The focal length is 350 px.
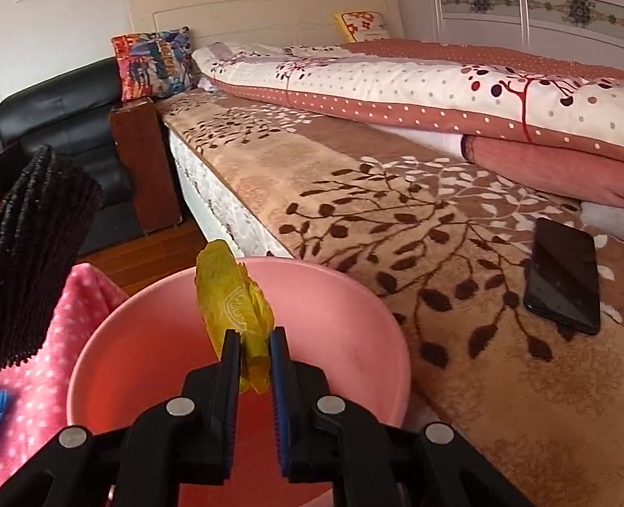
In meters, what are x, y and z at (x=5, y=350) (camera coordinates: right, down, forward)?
(-0.120, 0.040, 0.096)

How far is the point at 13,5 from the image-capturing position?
100.1 cm

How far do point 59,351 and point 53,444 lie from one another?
25.4 cm

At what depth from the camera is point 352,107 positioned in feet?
2.049

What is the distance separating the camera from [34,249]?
102 mm

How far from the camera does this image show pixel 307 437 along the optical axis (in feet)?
0.243

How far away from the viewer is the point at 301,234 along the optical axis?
40.0 centimetres

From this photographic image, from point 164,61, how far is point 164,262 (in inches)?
40.17

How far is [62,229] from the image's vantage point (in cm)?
11.1

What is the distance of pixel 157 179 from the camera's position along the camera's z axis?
4.197ft

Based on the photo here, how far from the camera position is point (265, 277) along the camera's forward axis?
11.75 inches

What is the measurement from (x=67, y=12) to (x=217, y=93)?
109.8cm

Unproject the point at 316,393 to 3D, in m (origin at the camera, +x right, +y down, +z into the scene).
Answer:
(0.002, 0.038, 0.090)

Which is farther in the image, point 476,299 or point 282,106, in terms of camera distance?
point 282,106

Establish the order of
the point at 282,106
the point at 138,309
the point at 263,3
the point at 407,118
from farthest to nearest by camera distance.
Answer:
1. the point at 263,3
2. the point at 282,106
3. the point at 407,118
4. the point at 138,309

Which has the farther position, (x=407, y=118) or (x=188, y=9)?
(x=188, y=9)

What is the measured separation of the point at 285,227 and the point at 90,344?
0.267 metres

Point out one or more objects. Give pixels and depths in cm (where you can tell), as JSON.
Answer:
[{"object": "bed", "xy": [430, 236], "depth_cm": 33.5}, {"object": "crumpled yellow wrapper", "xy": [236, 304], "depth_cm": 13.6}, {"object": "dark phone", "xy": [563, 276]}, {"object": "pink plastic bin", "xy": [373, 315], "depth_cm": 24.7}]
